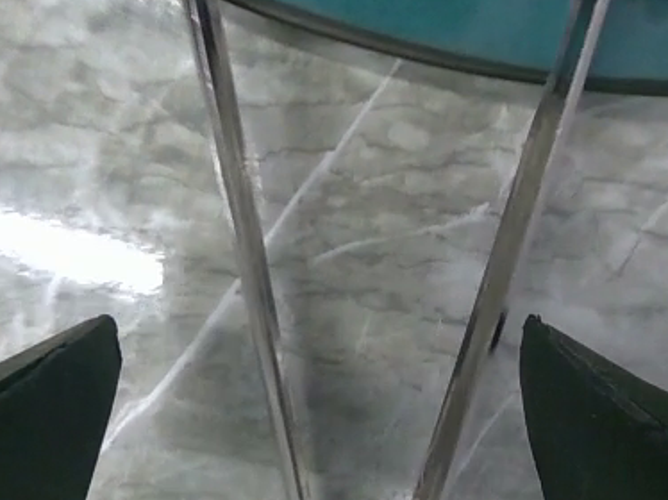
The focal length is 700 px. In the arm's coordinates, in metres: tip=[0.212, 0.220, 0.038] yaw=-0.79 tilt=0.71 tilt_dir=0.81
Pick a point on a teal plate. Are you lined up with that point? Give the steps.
Teal plate: at (479, 6)
Where the gripper would land if it went straight down: (323, 304)
Error right in the picture ≈ 0.034 m
Error up in the picture ≈ 0.070 m
Picture right, in the arm's axes = (cos(yaw), sin(yaw)) = (cos(-0.79), sin(-0.79)) = (0.704, -0.710)
Picture up, in the arm's axes = (-sin(yaw), cos(yaw)) = (0.710, 0.704)
Move = error right × picture right + error up × picture up = 0.034 × (0.704, -0.710) + 0.070 × (0.710, 0.704) = (0.074, 0.025) m
New position = tip + move = (0.212, 0.220) + (0.074, 0.025) = (0.286, 0.245) m
Length of the move = √(0.074² + 0.025²) = 0.078 m
Lined up (within 0.02 m)? 0.078 ≥ 0.02, so no
